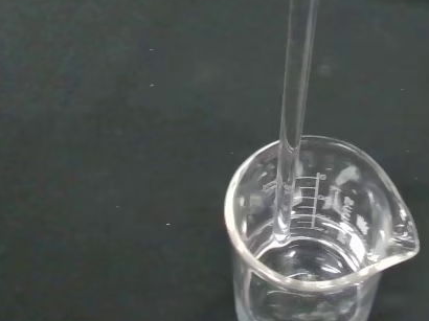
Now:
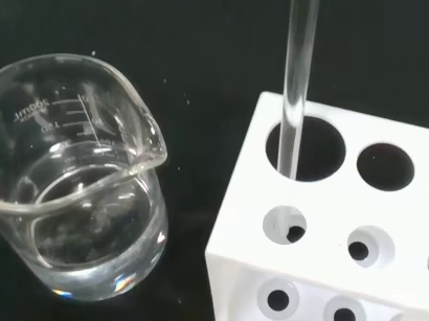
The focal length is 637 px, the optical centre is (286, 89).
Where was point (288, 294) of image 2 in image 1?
out of view
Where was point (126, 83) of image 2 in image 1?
[380, 171]
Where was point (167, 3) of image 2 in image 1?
[351, 80]
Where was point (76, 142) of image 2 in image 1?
[297, 214]
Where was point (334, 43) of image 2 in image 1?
out of view
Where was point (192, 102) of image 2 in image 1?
hidden
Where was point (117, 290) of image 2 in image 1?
out of view
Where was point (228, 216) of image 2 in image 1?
out of view
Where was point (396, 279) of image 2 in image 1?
out of view
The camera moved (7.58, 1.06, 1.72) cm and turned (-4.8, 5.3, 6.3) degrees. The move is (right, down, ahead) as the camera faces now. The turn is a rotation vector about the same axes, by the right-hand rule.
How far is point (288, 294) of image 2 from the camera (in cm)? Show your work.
Match in image 1: out of view, so can't triangulate
Depth: about 29.5 cm
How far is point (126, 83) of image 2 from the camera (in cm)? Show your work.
Match in image 1: (380, 171)
Lens distortion: small
With the camera's turn undone = (380, 171) rotated by (4.8, -5.3, -6.3) degrees = (325, 109)
Shift in x = 325 - 126 = 199 px
Pixels from centre = 325 - 286 = 39 px
Depth = (focal length * move right - pixels from centre * move ahead) / shift = (637 * 7.58 - 39 * 1.72) / 199 = (4828.46 - 67.08) / 199 = 4761.38 / 199 = 23.9 cm
